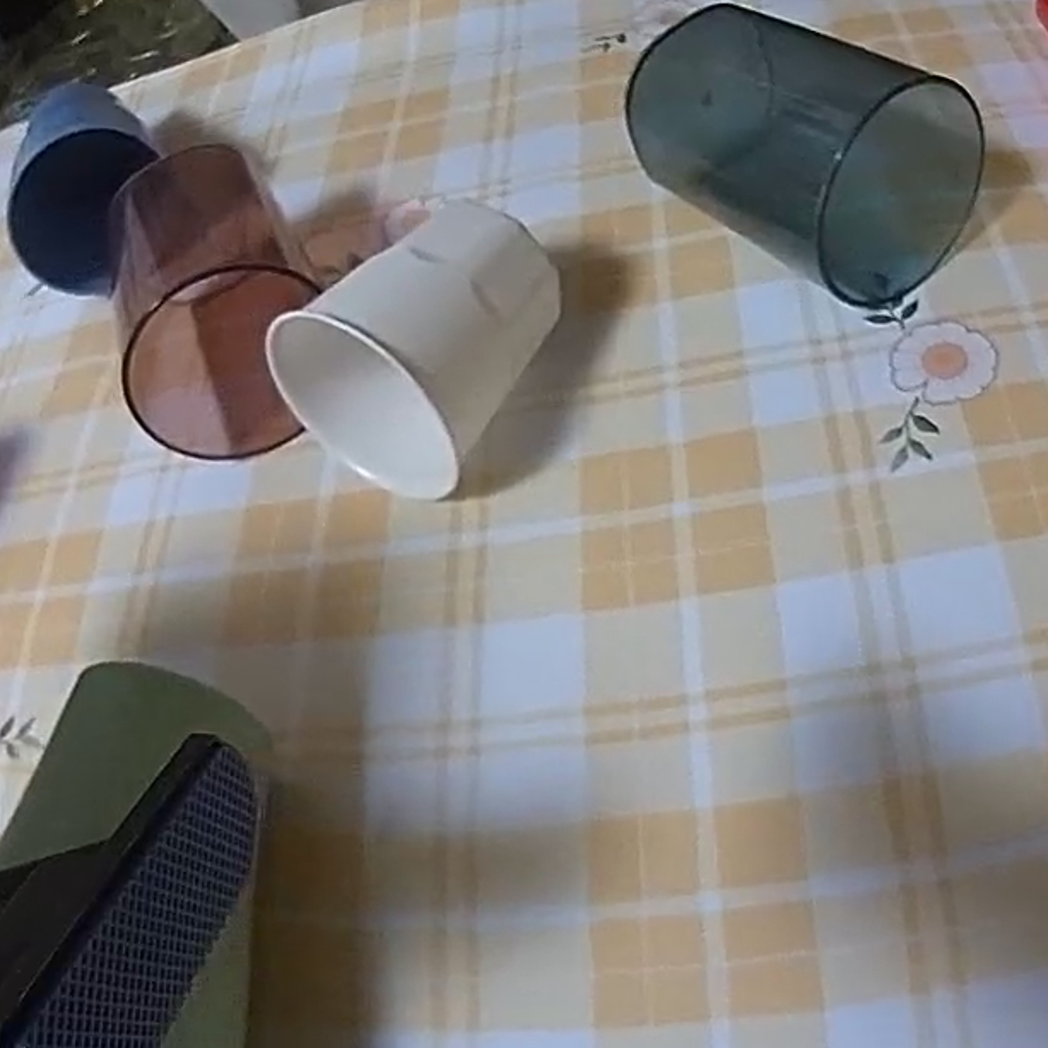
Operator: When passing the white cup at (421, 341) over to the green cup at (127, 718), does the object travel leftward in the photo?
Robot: yes
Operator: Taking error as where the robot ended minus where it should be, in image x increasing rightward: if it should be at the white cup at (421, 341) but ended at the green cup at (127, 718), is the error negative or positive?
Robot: negative
